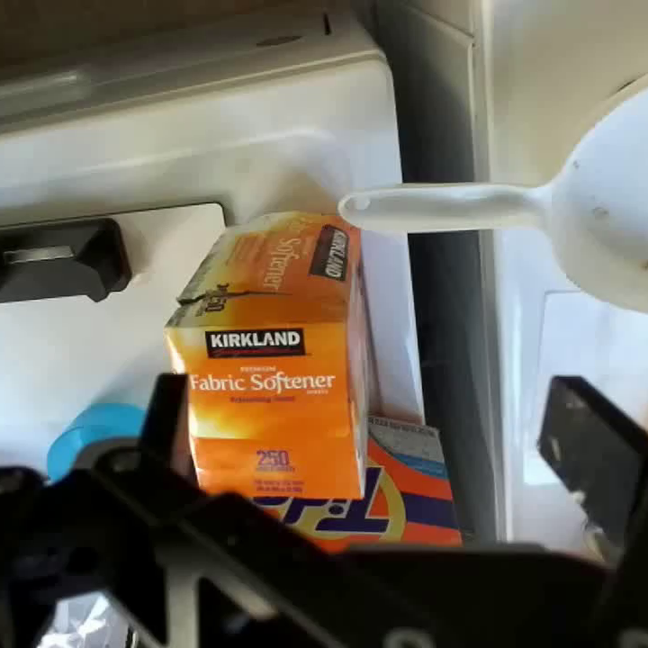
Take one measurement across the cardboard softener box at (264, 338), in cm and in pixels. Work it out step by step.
True size ≈ 20.0 cm
Opposite edges: (262, 217), (267, 497)
Size in pixels = √((267 − 262)² + (497 − 217)²) = 280 px
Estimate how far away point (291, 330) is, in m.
0.365
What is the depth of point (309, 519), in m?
0.495
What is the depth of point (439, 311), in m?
0.747
